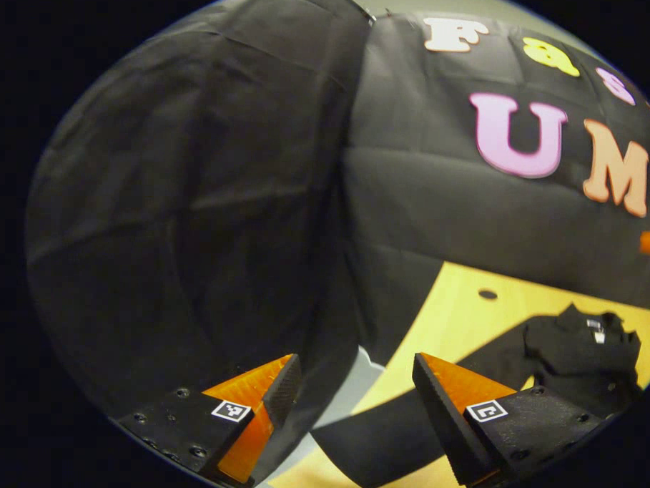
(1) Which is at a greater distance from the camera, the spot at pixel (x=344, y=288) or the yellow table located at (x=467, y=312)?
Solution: The spot at pixel (x=344, y=288), I'd say.
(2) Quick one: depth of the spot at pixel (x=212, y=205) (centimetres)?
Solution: That's 34.7 centimetres.
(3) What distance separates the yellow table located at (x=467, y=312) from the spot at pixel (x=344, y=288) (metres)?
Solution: I get 0.538 metres.
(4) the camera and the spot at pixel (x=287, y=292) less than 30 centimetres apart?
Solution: no
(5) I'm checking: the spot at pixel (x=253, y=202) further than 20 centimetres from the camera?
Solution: yes
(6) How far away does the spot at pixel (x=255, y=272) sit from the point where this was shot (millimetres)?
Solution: Around 452 millimetres.
